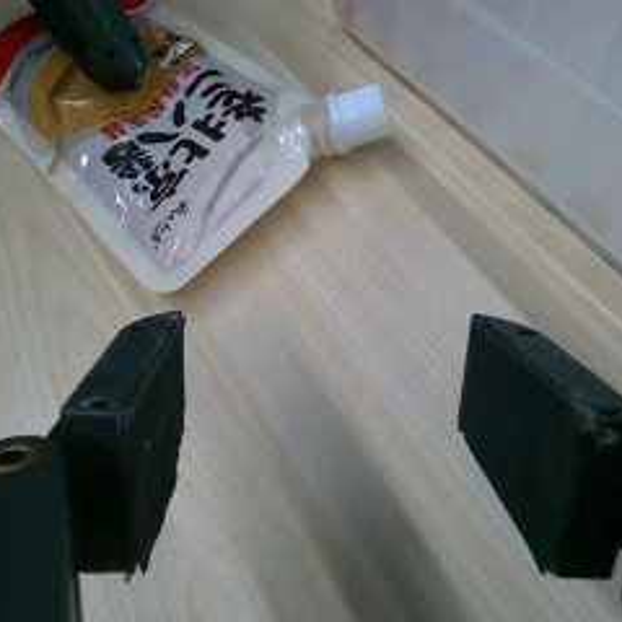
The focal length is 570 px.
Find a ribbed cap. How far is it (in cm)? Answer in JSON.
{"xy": [358, 112], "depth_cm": 18.7}
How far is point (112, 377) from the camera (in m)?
0.077
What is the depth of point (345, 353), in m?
0.161
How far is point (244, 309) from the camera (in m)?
0.174
